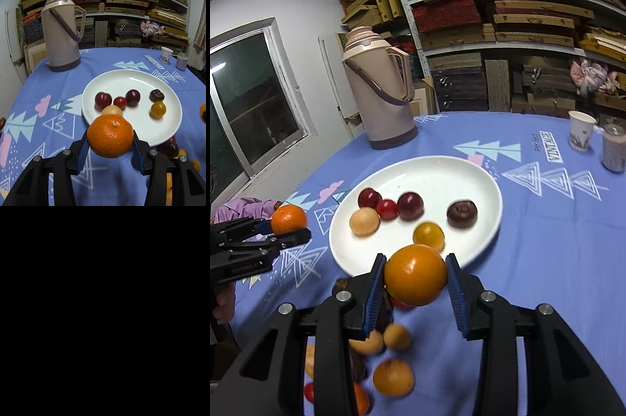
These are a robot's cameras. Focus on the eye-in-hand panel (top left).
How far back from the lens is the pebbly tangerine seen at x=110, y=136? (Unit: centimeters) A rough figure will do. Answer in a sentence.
Measured from the camera, the pebbly tangerine seen at x=110, y=136 is 8 cm away.

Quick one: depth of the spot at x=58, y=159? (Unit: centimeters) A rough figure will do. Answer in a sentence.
The spot at x=58, y=159 is at a depth of 7 cm.

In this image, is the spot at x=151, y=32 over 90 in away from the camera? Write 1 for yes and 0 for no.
0

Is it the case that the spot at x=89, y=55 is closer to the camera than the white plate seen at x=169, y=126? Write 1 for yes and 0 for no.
0

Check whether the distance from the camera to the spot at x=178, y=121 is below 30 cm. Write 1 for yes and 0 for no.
1

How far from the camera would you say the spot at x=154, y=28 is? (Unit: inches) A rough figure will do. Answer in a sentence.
The spot at x=154, y=28 lies at roughly 39 in from the camera.

